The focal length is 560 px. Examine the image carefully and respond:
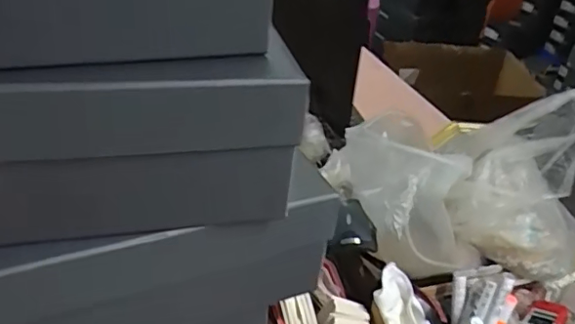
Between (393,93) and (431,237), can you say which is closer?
(431,237)

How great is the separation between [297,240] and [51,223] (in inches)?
6.09

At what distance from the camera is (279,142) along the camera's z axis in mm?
307

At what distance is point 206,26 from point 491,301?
18.58 inches

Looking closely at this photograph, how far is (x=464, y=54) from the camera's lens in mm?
2211

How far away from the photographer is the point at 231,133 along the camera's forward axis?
0.294m

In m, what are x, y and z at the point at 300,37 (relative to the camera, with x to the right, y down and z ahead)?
(0.021, -0.208, 0.929)

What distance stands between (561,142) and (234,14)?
0.522m

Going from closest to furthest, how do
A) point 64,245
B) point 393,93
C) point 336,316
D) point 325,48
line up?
point 64,245 → point 336,316 → point 325,48 → point 393,93

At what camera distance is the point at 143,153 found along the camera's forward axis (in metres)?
0.285

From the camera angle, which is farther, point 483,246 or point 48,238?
point 483,246

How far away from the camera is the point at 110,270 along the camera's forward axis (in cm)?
32.2

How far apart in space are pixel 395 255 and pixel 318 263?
12.94 inches

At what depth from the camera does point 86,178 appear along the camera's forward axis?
286 mm

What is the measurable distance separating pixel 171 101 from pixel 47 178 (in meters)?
0.073

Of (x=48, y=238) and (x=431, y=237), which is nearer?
(x=48, y=238)

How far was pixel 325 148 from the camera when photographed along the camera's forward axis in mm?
1039

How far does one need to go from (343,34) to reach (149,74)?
0.724m

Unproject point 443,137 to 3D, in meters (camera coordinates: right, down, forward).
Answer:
(0.240, -0.038, 0.846)

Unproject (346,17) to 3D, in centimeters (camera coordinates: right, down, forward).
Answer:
(9.8, -24.2, 92.5)

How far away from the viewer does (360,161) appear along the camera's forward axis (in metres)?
0.675

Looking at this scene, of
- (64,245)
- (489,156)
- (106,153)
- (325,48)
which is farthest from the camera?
(325,48)

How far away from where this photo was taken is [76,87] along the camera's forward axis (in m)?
0.260
